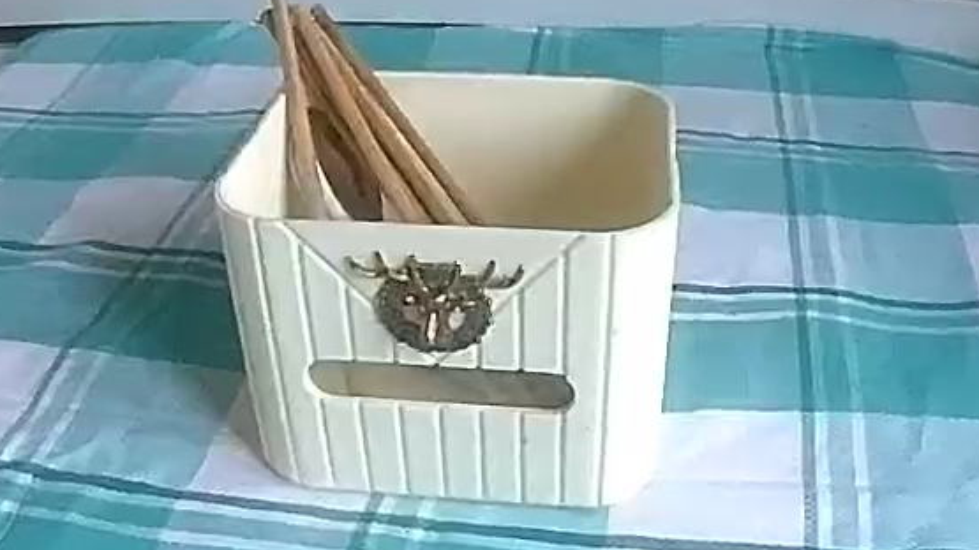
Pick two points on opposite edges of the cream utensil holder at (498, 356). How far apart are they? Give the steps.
Physical span ≈ 15.4 cm
Edges: (230, 278), (670, 295)
Span in pixels = √((670 - 230)² + (295 - 278)²) = 440 px
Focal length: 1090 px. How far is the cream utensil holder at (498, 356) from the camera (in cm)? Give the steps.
Depth = focal length · physical span / span in pixels = 1090 · 15.4 / 440 = 38.1 cm
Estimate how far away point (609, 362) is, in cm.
37.7
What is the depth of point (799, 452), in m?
0.439
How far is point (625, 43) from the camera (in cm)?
79.8
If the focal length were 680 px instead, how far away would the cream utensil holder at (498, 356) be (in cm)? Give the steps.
Depth = focal length · physical span / span in pixels = 680 · 15.4 / 440 = 23.8 cm
